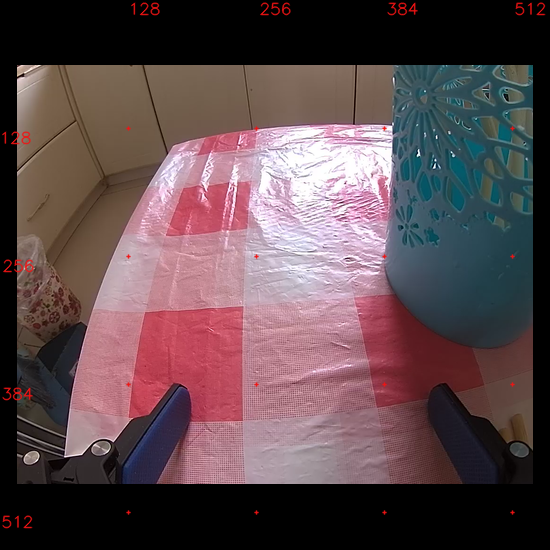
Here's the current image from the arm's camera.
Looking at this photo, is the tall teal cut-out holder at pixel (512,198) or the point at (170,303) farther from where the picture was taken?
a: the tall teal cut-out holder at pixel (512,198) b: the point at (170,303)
b: the point at (170,303)
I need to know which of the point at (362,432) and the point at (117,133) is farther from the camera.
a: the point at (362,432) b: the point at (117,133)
b: the point at (117,133)
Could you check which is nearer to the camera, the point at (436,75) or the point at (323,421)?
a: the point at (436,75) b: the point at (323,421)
a: the point at (436,75)
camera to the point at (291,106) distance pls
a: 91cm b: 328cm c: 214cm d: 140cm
a: 91cm
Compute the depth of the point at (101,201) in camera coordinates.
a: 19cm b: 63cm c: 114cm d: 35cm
c: 114cm
